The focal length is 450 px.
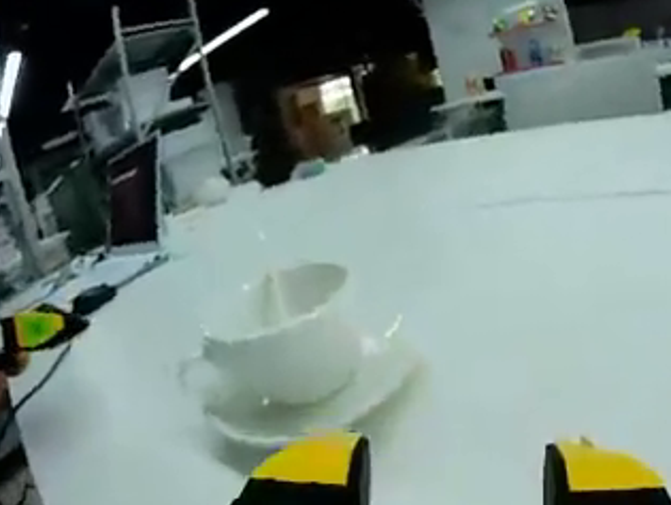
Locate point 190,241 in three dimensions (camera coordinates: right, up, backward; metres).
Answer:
(-0.336, 0.021, -0.999)

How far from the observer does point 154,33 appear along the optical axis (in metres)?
2.50

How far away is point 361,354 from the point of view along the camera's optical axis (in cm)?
26.0

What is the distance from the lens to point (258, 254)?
68.2cm

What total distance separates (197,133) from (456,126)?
7.578 ft

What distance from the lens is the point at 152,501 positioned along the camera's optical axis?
23.1 cm

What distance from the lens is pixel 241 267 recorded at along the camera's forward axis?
65.2 cm

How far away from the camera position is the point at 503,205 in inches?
20.80

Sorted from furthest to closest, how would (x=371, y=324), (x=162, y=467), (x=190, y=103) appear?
(x=190, y=103) > (x=371, y=324) > (x=162, y=467)

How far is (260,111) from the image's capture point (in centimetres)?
543.3

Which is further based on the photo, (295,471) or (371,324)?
(371,324)

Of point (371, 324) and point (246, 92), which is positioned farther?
point (246, 92)

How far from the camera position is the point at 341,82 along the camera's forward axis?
545.3cm

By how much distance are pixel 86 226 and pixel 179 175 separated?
12.522 feet

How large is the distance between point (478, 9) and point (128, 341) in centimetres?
564.4

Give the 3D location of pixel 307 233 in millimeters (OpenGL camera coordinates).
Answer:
(-44, 29, -706)

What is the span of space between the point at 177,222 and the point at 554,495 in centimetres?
143.0

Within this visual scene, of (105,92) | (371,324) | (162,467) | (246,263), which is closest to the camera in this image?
(162,467)

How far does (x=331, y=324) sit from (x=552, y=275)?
0.20 m

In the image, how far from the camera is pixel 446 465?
193mm

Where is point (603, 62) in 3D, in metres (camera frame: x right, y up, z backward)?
(0.677, 0.504, -0.946)

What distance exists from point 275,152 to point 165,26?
10.001 ft
